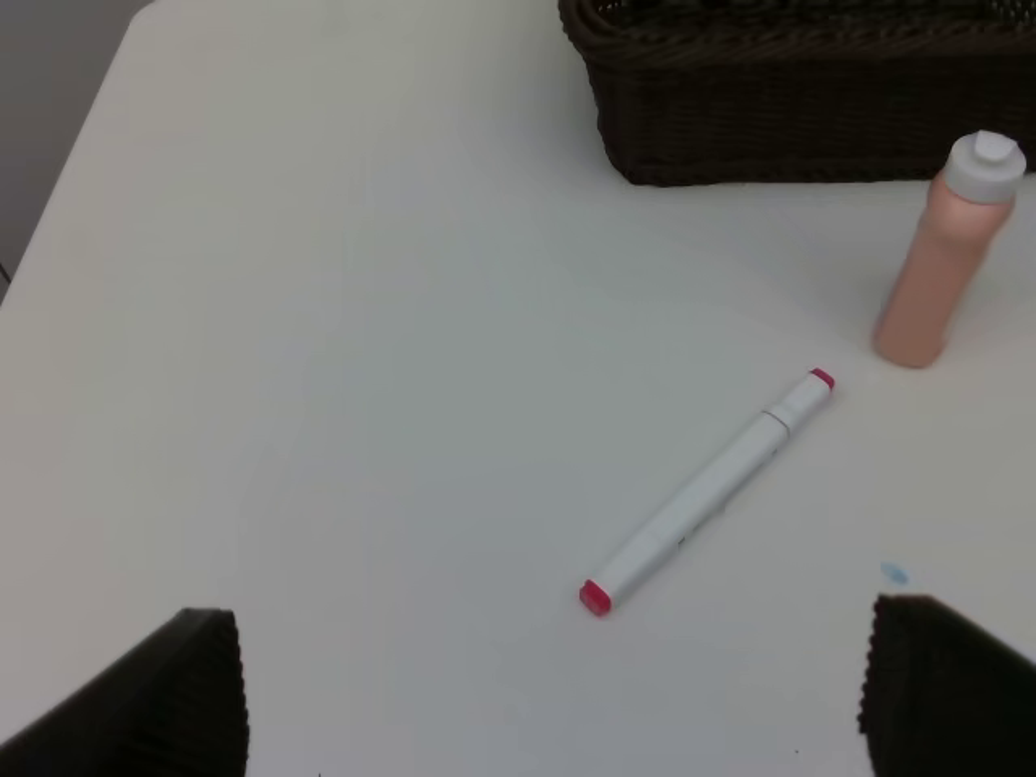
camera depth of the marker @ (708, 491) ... 38 cm
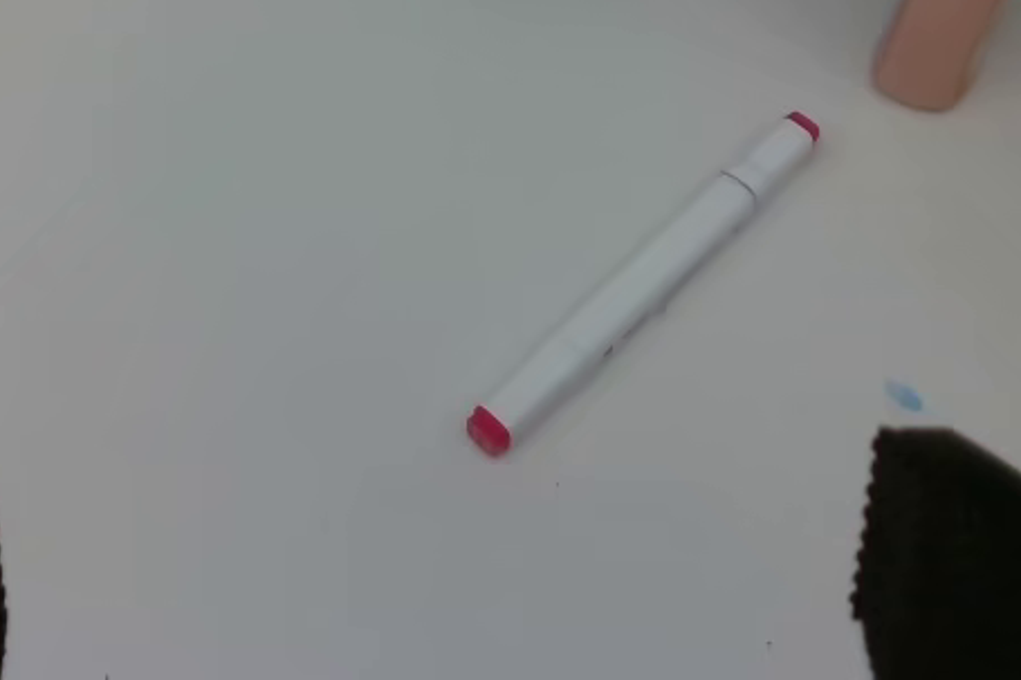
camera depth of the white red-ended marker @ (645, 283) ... 38 cm
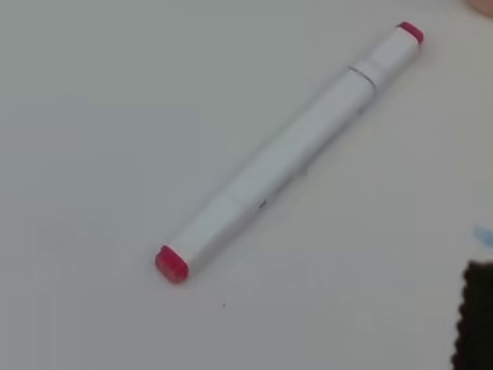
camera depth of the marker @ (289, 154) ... 42 cm
